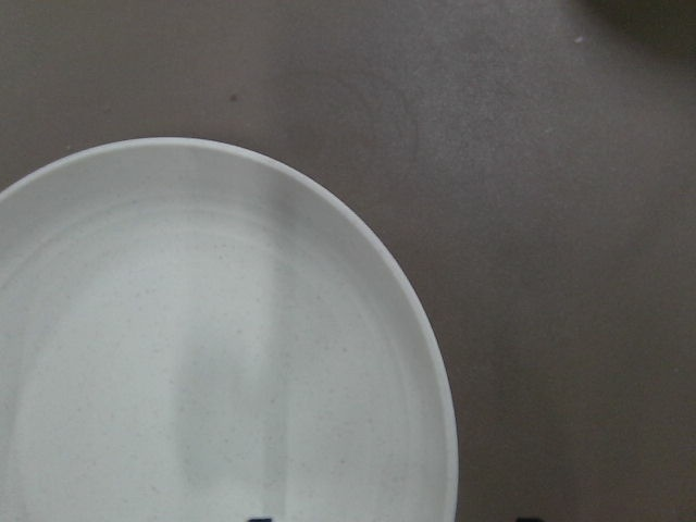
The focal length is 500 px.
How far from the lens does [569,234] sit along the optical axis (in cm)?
17.6

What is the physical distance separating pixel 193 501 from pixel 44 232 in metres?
0.11

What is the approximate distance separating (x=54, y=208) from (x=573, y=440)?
19.9 cm

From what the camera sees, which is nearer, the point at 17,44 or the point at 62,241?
the point at 62,241

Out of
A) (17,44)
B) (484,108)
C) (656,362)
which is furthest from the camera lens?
(17,44)

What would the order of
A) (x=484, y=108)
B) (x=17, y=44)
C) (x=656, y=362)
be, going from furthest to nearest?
(x=17, y=44) > (x=484, y=108) > (x=656, y=362)

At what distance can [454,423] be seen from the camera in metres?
0.16

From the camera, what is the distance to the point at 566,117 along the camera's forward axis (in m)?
0.18

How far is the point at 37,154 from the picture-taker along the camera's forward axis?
0.21 metres

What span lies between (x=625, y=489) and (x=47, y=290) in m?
0.22

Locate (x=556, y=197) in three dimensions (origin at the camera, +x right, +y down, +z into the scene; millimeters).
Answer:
(73, -22, 178)

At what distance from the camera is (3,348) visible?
0.19 meters

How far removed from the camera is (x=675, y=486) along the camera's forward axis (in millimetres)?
159

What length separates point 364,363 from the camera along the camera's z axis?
17.5 centimetres

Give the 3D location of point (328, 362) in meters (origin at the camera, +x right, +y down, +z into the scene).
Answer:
(-0.007, 0.037, 0.178)

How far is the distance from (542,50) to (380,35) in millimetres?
61

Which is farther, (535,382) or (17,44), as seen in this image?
(17,44)

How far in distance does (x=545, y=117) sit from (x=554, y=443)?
114 millimetres

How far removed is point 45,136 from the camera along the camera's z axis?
0.21 m

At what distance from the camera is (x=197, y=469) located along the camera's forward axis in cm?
17.9

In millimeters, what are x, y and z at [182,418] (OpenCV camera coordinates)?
(-61, 58, 183)

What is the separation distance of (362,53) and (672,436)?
17.3 centimetres

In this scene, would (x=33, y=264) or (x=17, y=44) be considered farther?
(x=17, y=44)
